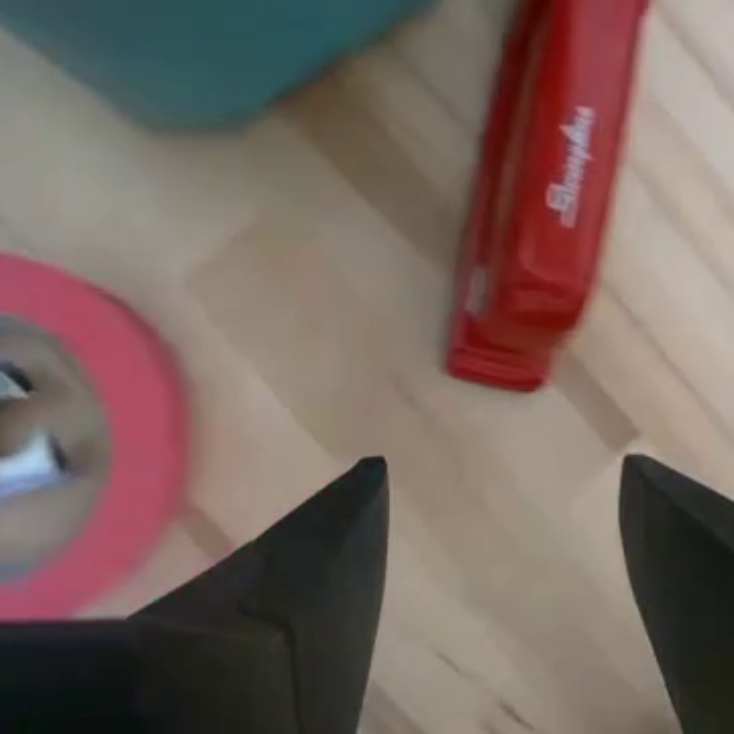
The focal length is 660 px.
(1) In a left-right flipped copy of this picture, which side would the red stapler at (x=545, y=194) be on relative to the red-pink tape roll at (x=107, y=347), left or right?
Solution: Left
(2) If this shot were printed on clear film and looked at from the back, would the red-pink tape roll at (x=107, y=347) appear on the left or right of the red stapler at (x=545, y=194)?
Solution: Right
